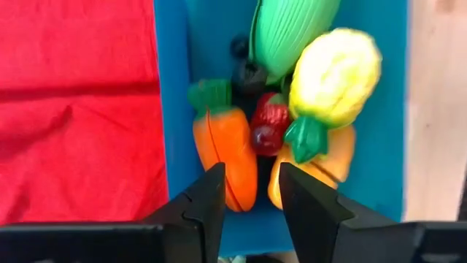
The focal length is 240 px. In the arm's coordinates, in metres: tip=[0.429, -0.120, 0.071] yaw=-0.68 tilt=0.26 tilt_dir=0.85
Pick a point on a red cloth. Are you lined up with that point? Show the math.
Red cloth: at (83, 160)
Going straight down, the gripper lands at: (250, 157)
Error right in the picture ≈ -0.129 m
Error up in the picture ≈ -0.008 m
Picture right, in the arm's axes = (cos(yaw), sin(yaw)) = (cos(-0.68), sin(-0.68)) = (0.778, -0.629)
Picture up, in the arm's axes = (-sin(yaw), cos(yaw)) = (0.629, 0.778)
Move = error right × picture right + error up × picture up = -0.129 × (0.778, -0.629) + (-0.008) × (0.629, 0.778) = (-0.105, 0.075) m
Goal = tip + move = (0.429, -0.120) + (-0.105, 0.075) = (0.324, -0.045) m
Distance to move = √((-0.105)² + 0.075²) = 0.129 m
Lined up (within 0.02 m)? 0.129 ≥ 0.02, so no
